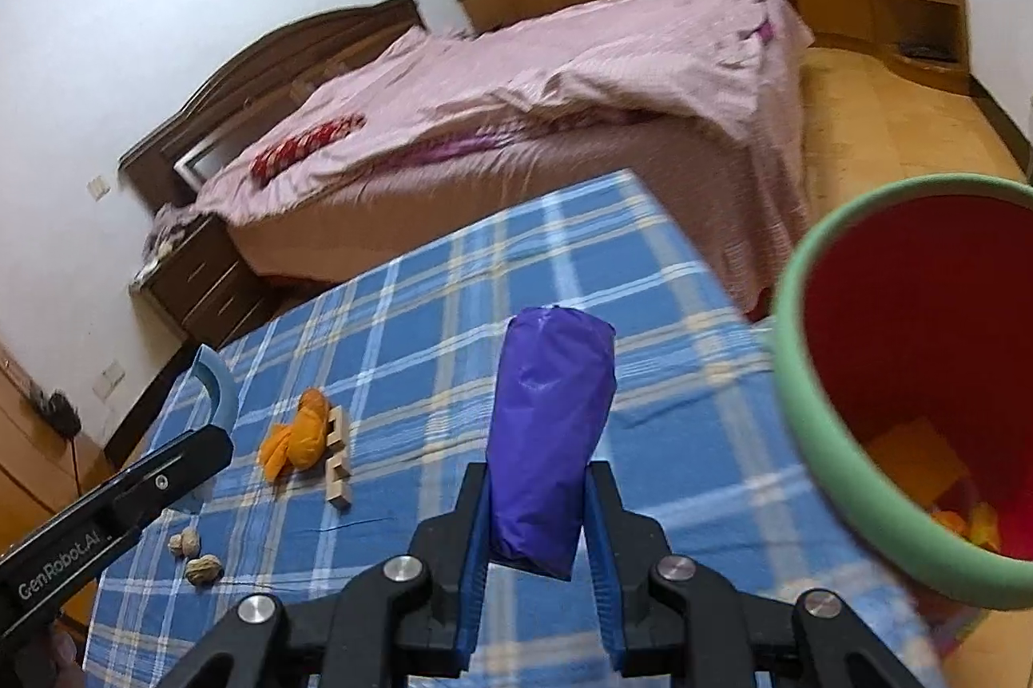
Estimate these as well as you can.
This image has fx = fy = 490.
Question: Estimate the distance between the camera and the purple plastic bag at (557,379). (in centimetres) Leave out the unit.
Answer: 13

Question: Looking at the picture, what's the actual width of the purple plastic bag at (557,379)? (in centimetres) Leave out the unit.
Answer: 3

